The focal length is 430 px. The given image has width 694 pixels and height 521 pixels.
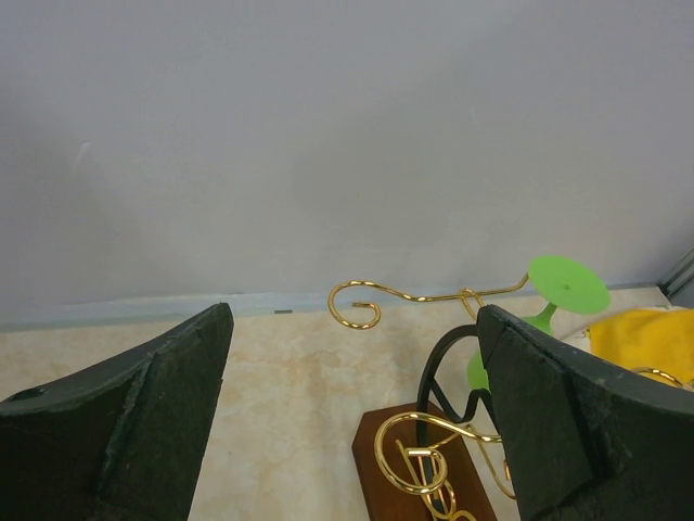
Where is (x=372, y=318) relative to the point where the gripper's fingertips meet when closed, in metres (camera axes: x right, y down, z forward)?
(0.029, 0.067, 0.491)

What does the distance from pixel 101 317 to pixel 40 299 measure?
0.077 meters

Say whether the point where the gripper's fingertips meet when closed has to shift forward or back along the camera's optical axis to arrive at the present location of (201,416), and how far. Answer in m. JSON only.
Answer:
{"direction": "back", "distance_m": 0.028}

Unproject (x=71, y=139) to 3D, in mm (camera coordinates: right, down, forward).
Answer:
(-272, -117, 405)

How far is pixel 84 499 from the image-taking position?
0.072 metres

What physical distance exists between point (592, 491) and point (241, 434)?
0.481 meters

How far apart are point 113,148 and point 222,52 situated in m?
0.151

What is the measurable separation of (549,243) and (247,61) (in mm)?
525

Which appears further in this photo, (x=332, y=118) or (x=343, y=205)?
(x=343, y=205)

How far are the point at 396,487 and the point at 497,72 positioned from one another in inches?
18.09

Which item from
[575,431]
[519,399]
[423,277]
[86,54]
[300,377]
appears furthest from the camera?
[423,277]

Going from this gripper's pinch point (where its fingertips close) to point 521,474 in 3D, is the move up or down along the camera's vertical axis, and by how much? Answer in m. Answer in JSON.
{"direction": "down", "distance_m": 0.037}

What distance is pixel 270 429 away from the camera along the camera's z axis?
50.5 centimetres

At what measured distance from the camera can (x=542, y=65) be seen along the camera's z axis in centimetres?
44.0

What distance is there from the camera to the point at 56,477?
0.064 metres

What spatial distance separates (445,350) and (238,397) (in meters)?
0.270

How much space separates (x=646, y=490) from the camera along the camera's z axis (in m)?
0.065

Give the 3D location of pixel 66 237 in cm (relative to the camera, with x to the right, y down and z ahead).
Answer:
(-33.3, -2.8, 48.8)

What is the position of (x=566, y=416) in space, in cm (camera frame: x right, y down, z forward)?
(4.4, 3.2, 8.7)

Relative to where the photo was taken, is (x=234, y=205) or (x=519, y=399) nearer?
(x=519, y=399)

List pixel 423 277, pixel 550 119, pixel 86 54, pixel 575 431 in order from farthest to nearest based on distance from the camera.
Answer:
pixel 423 277 > pixel 550 119 > pixel 86 54 > pixel 575 431

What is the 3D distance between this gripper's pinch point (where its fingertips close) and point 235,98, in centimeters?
33.2

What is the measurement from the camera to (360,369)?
577mm

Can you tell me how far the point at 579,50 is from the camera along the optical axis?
0.433 meters

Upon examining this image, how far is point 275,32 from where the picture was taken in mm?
368

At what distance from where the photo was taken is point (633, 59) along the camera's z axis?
17.83 inches

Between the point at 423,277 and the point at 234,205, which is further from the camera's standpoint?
the point at 423,277
